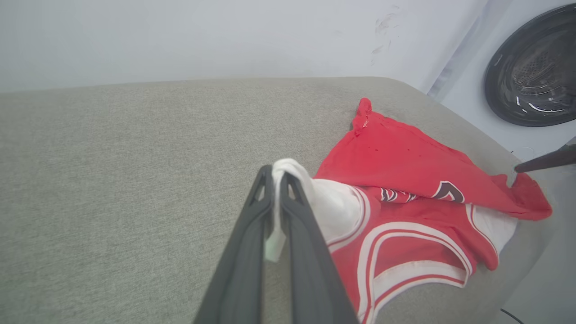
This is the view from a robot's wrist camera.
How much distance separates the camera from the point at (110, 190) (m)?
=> 0.214
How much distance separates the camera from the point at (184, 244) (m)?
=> 0.194
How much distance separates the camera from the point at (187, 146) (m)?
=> 0.277
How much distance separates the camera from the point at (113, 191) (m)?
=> 0.214
